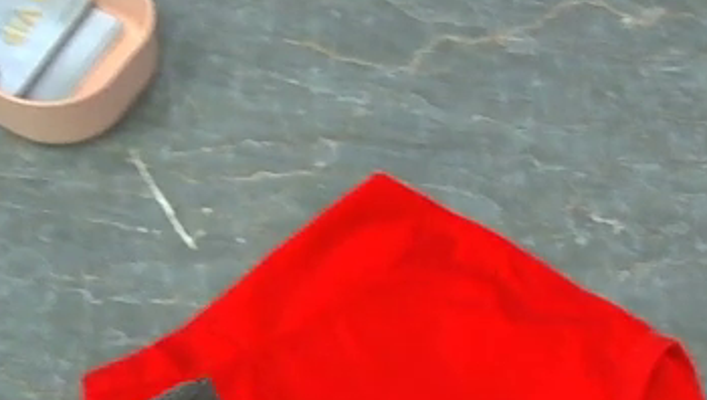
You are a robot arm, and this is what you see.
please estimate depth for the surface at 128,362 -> ~43.0 cm
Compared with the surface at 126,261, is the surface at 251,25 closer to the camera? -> no
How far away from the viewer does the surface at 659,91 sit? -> ~56.9 cm
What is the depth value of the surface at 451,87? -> ~55.2 cm
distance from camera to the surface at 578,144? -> ~54.0 cm
